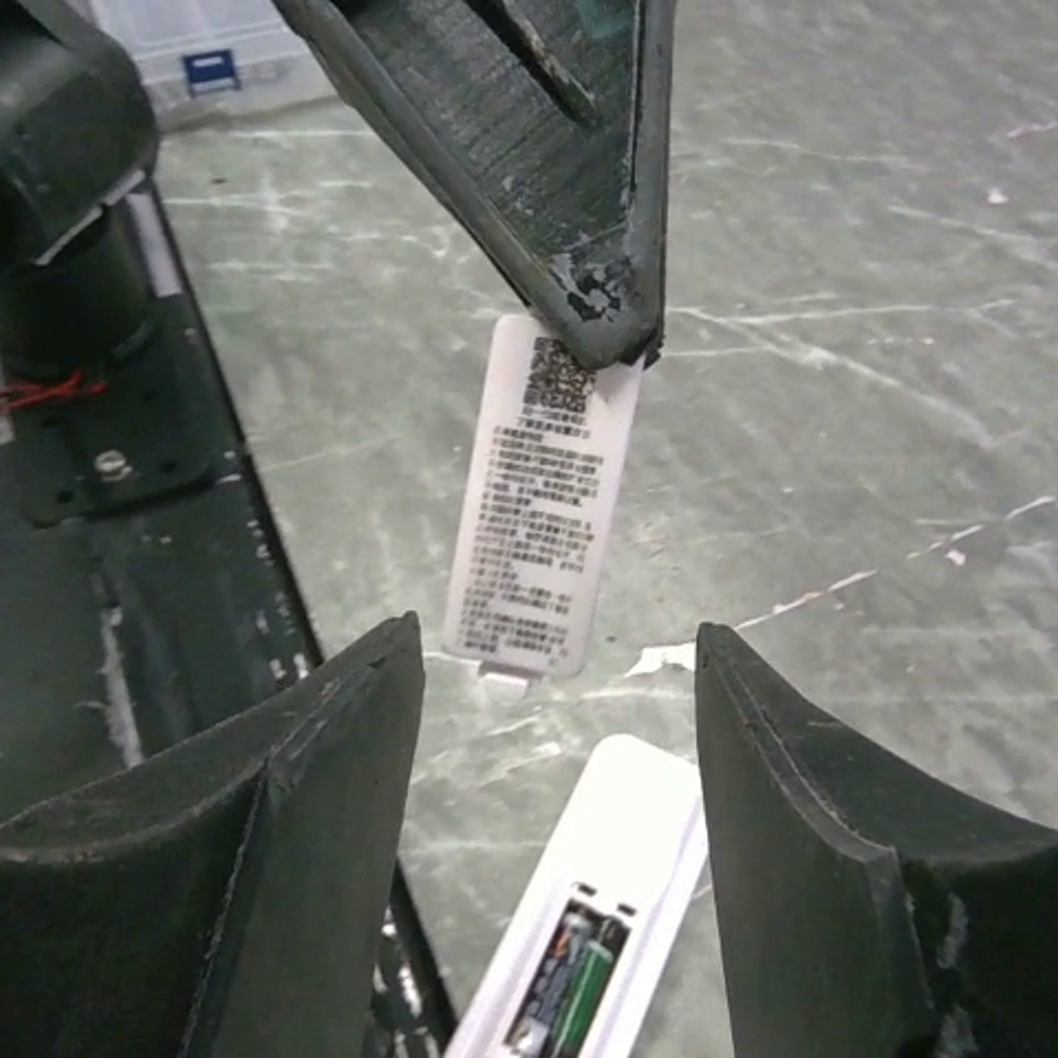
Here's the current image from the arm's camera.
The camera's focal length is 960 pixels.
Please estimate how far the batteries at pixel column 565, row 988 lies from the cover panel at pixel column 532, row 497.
I'd say 194 mm.
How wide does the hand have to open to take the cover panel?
Approximately 23 mm.
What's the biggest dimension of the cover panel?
Somewhere around 51 mm.
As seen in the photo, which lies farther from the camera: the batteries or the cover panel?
The batteries are the farther one.
